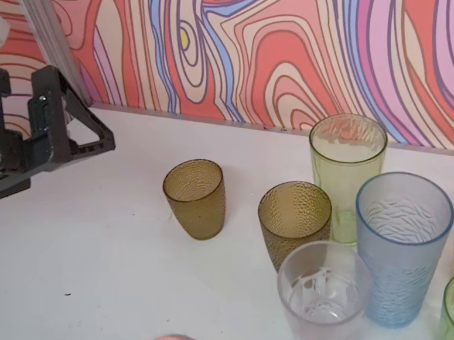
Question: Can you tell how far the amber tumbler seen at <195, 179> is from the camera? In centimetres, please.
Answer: 48.8cm.

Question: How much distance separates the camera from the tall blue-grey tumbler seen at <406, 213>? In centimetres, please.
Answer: 39.0cm or so.

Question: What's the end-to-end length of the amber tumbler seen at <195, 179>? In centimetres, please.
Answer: About 9.5cm, I think.

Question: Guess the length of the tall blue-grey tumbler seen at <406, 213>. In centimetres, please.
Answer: It's 14.6cm long.

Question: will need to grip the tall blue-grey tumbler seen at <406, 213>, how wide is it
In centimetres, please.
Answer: Somewhere near 7.0cm.

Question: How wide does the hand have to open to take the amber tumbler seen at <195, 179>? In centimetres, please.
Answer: Best guess: 6.4cm.

